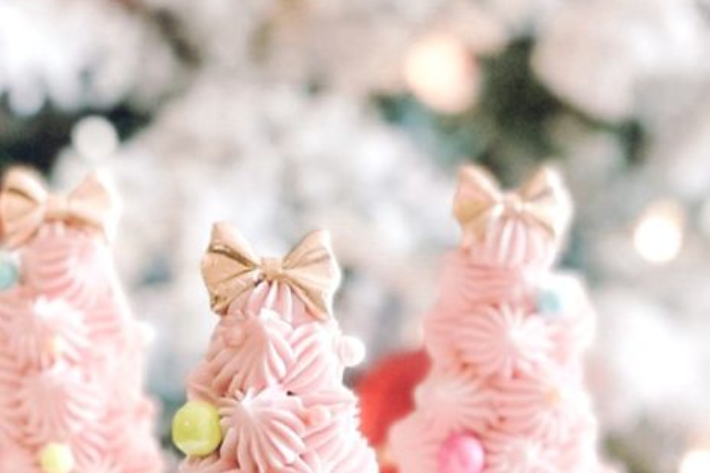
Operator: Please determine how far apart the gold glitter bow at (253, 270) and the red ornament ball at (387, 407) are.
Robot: 280 mm.
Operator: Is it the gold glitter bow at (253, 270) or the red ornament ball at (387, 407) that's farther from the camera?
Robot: The red ornament ball.
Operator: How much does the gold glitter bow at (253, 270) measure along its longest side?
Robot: 30 mm.
